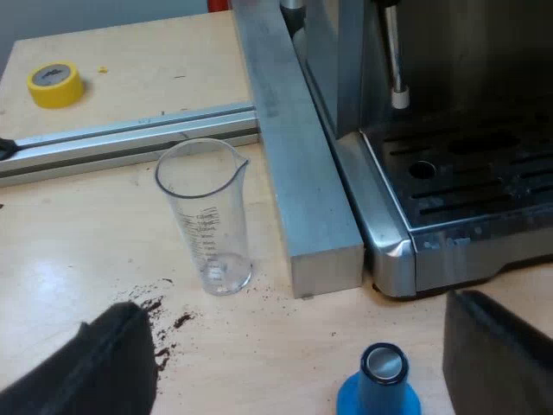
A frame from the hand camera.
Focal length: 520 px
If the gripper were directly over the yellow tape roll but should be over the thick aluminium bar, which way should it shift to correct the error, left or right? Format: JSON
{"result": "right"}

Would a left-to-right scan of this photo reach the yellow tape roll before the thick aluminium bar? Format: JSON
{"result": "yes"}

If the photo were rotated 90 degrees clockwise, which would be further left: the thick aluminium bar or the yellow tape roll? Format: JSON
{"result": "the thick aluminium bar"}

